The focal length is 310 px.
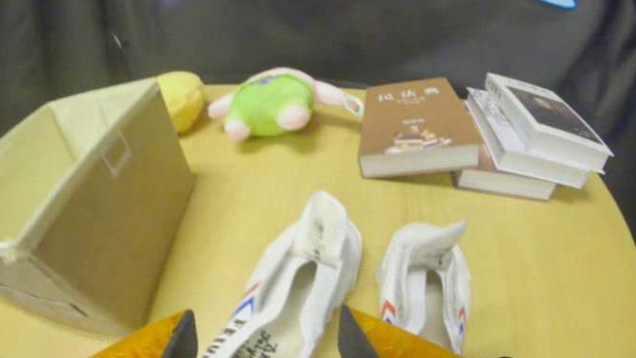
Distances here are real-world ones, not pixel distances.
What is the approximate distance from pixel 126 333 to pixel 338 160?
15.20 inches

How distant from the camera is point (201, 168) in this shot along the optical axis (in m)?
0.454

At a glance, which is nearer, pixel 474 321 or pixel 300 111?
pixel 474 321

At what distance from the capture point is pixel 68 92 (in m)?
0.686

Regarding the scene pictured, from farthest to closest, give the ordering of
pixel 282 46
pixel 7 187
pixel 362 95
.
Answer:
pixel 282 46
pixel 362 95
pixel 7 187

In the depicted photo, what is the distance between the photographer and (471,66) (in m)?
0.721

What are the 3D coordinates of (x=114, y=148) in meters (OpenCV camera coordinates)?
(-0.168, -0.032, 0.219)

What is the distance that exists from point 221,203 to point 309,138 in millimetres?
208

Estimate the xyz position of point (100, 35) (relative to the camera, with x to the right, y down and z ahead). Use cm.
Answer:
(-66.4, -55.3, 71.4)

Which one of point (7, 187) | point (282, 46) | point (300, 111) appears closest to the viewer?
point (7, 187)

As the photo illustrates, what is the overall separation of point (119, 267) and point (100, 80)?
0.901 meters

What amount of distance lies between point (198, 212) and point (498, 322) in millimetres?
387

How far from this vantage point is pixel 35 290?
150 millimetres

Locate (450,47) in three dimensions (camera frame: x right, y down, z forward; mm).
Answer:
(367, -398, 707)

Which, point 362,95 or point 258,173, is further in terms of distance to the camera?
point 362,95

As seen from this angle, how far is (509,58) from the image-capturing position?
0.664 m

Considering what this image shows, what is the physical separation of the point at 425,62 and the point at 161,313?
0.852m

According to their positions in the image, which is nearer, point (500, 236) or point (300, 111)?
point (500, 236)

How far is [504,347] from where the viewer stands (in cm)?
22.3

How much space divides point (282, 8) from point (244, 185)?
0.625m

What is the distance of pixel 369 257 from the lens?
32.7 centimetres

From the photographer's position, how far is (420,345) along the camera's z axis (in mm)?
101

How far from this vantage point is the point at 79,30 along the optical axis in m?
0.637
